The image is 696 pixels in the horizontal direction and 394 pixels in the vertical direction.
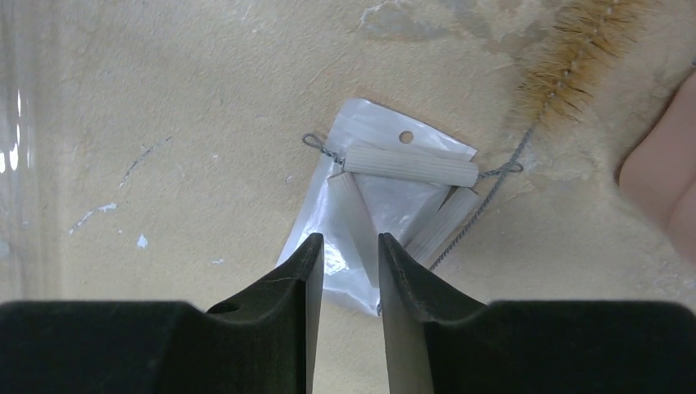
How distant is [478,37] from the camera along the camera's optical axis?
0.135 metres

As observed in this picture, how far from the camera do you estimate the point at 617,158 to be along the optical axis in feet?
0.507

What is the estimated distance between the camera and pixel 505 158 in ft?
0.507

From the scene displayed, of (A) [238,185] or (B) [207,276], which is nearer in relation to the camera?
(A) [238,185]

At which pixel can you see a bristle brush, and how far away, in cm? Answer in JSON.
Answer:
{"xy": [574, 49], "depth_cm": 13.6}

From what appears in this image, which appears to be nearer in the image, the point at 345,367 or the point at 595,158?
the point at 595,158

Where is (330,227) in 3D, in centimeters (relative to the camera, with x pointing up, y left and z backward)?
(-1.1, 1.1, -16.5)

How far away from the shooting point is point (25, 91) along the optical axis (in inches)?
5.64

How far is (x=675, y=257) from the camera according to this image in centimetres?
17.5

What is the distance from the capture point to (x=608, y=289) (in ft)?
0.604

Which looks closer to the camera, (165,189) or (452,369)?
(452,369)

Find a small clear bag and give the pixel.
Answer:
(385, 205)

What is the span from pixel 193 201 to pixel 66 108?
0.204 ft

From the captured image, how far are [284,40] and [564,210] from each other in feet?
0.472

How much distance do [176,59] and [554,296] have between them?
8.24 inches

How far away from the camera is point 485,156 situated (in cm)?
15.4

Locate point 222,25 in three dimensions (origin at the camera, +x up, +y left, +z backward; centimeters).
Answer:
(6.7, 5.0, -13.3)

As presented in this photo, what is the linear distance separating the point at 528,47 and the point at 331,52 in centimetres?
7.6

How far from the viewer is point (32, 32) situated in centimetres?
13.5
